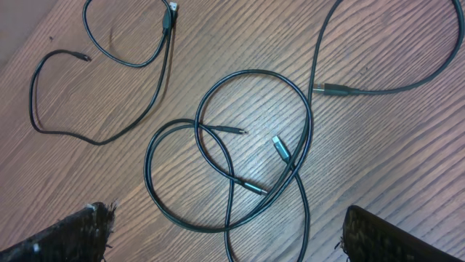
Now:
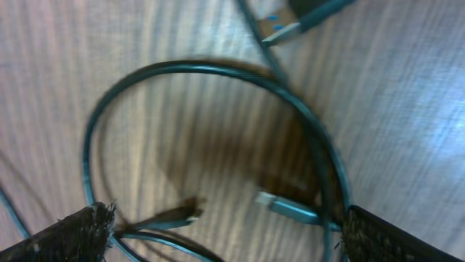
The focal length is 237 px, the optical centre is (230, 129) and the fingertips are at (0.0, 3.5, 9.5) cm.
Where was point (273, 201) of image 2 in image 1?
[278, 142]
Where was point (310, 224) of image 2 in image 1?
[284, 161]
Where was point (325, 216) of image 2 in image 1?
[290, 160]
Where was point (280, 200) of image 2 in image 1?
[280, 143]
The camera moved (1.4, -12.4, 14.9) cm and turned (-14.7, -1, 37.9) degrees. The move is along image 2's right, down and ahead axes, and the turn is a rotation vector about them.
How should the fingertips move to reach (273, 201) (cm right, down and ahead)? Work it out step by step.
Match in image 1: (278, 142)
Lens distortion: small
Without the rotation = (278, 142) rotated by (14.7, 1, -37.9) degrees = (262, 50)
Parallax in y = 50 - 201 = -151 px
Pixels from centre = 50 - 129 = -79 px
Depth = (focal length * move down - pixels from centre * move ahead) / parallax = (237 * (-12.4) - (-79) * 14.9) / (-151) = (-2938.8 - (-1177.1)) / (-151) = -1761.7 / (-151) = 11.7 cm
Right of the camera = (x - centre x) * depth / focal length = (273 - 230) * 11.7 / 237 = 2.1 cm
Down from the camera = (y - centre y) * depth / focal length = (201 - 129) * 11.7 / 237 = 3.6 cm
From the fingertips = (right, down, depth) - fingertips = (2.1, 3.6, 11.7) - (0.0, 3.5, 9.5) = (2.1, 0.1, 2.2) cm
If I closed now, would that point be between the fingertips? no
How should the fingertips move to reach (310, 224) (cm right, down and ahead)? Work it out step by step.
Match in image 1: (284, 161)
Lens distortion: small
Without the rotation = (284, 161) rotated by (14.7, 1, -37.9) degrees = (278, 62)
Parallax in y = 62 - 224 = -162 px
Pixels from centre = 62 - 129 = -67 px
Depth = (focal length * move down - pixels from centre * move ahead) / parallax = (237 * (-12.4) - (-67) * 14.9) / (-162) = (-2938.8 - (-998.3)) / (-162) = -1940.5 / (-162) = 12.0 cm
Right of the camera = (x - centre x) * depth / focal length = (310 - 230) * 12.0 / 237 = 4.1 cm
Down from the camera = (y - centre y) * depth / focal length = (224 - 129) * 12.0 / 237 = 4.8 cm
From the fingertips = (right, down, depth) - fingertips = (4.1, 4.8, 12.0) - (0.0, 3.5, 9.5) = (4.1, 1.3, 2.5) cm
If I closed now, would that point be between the fingertips? no
